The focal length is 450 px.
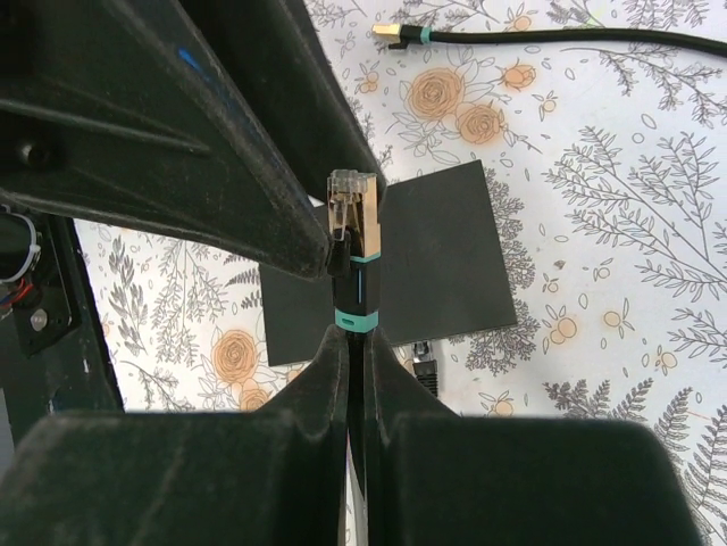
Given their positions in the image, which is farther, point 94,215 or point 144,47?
point 94,215

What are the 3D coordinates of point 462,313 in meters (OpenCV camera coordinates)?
(0.056, 0.020, 0.254)

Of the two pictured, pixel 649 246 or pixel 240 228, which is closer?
pixel 240 228

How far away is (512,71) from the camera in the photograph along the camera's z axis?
0.958 ft

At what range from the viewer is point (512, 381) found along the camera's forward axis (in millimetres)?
262

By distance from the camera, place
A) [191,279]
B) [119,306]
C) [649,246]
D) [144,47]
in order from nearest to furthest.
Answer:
[144,47] < [649,246] < [191,279] < [119,306]

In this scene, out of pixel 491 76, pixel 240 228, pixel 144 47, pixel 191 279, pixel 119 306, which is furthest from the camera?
pixel 119 306

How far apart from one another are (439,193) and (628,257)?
11.3 centimetres

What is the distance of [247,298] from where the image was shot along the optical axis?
337 mm

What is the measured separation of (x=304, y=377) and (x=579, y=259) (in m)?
0.215

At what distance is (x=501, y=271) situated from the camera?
251 mm

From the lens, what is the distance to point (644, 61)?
0.867 feet

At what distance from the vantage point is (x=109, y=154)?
10.5 cm

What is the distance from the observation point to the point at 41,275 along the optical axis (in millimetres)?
415

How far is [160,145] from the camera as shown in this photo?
0.098 metres

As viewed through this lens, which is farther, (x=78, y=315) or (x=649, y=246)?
(x=78, y=315)

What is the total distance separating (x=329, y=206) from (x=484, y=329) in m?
0.158

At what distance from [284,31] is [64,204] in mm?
66

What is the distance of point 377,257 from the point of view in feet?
0.399

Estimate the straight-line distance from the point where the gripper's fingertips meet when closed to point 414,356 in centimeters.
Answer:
13.7

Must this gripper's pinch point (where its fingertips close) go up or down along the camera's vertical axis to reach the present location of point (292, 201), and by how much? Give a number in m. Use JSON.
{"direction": "up", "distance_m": 0.036}

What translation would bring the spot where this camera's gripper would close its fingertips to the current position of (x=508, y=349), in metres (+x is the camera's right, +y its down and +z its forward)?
(0.087, 0.024, 0.116)

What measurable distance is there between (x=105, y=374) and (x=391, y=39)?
35.8 cm

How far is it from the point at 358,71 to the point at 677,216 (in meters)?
0.234

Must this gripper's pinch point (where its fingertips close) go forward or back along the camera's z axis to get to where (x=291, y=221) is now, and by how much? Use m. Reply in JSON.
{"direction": "back", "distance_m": 0.047}

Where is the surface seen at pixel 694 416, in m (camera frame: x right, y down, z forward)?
(0.171, 0.072, 0.228)

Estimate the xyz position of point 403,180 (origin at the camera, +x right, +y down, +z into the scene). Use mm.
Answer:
(27, -67, 307)
